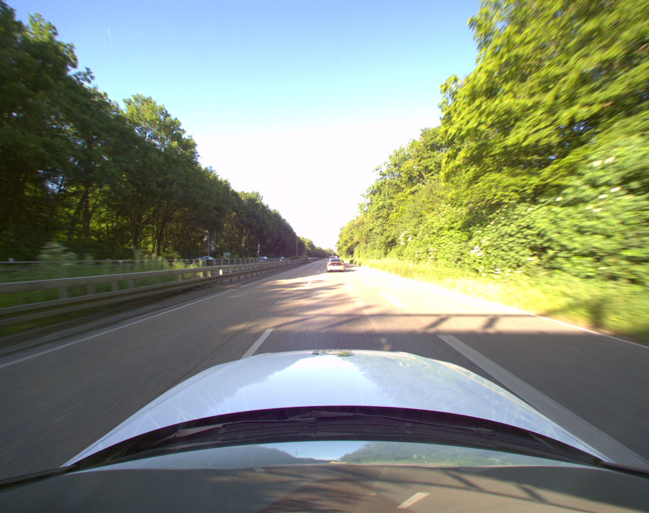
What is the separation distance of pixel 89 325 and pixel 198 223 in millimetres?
42246

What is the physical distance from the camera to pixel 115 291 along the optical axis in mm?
6594

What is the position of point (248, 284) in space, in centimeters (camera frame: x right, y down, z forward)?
(-461, 166, 1506)

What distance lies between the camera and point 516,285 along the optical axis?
8.13 metres

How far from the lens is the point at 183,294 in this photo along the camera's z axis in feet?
32.6

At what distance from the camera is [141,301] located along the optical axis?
25.5ft

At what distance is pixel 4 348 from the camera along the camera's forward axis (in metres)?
4.30

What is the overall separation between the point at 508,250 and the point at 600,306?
19.2 feet

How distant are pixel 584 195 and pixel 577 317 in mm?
3949

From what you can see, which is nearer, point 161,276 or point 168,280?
point 161,276

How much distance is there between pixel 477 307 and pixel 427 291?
350 centimetres

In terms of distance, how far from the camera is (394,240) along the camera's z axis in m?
36.1

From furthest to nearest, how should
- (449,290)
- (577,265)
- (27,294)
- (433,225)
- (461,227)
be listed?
1. (433,225)
2. (461,227)
3. (449,290)
4. (577,265)
5. (27,294)

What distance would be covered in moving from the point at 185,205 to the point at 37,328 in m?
33.1

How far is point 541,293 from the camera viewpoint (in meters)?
7.06

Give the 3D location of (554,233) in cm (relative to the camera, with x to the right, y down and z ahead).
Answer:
(775, -79, 815)

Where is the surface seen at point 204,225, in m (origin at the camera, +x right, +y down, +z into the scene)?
(-20.93, -5.34, 43.29)

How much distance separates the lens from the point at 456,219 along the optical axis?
1677 centimetres

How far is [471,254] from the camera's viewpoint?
12717mm

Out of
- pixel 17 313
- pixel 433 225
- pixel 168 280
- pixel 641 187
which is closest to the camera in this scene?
pixel 17 313

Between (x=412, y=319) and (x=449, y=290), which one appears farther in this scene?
(x=449, y=290)

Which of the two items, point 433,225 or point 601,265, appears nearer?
point 601,265

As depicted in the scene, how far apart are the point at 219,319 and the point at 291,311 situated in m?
1.89
